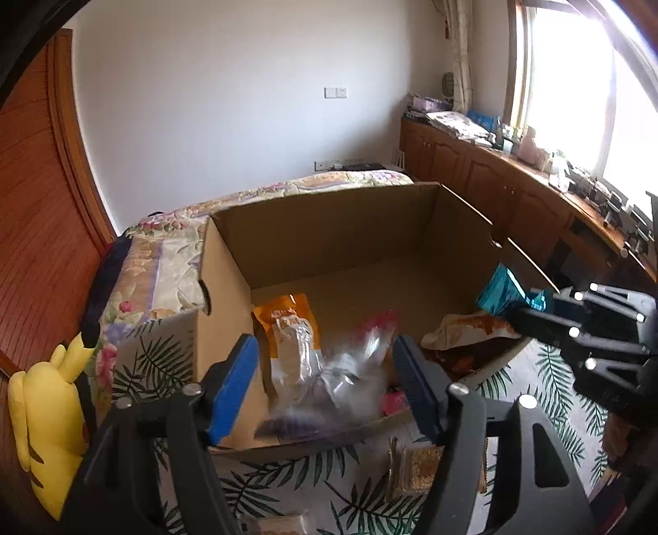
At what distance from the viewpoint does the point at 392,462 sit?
0.557 feet

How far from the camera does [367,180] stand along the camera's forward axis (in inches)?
47.31

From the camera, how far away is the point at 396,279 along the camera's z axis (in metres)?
0.357

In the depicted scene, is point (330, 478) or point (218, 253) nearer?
point (330, 478)

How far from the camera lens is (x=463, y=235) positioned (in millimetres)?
295

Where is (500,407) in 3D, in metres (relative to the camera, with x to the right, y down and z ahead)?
(0.058, 0.045, 0.061)

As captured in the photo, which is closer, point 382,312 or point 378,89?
point 382,312

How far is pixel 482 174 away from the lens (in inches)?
49.20

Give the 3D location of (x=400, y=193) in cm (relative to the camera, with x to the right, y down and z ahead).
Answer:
(9.6, -10.4, 31.0)

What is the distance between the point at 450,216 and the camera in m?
0.310

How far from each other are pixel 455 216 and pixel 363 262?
0.488 feet

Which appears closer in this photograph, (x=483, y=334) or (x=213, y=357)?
(x=213, y=357)

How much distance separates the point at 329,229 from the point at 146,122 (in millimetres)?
1844

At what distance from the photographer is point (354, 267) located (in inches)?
14.65

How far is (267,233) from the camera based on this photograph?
0.964 ft

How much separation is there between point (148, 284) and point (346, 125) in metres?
1.790

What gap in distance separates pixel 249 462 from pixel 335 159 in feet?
6.878
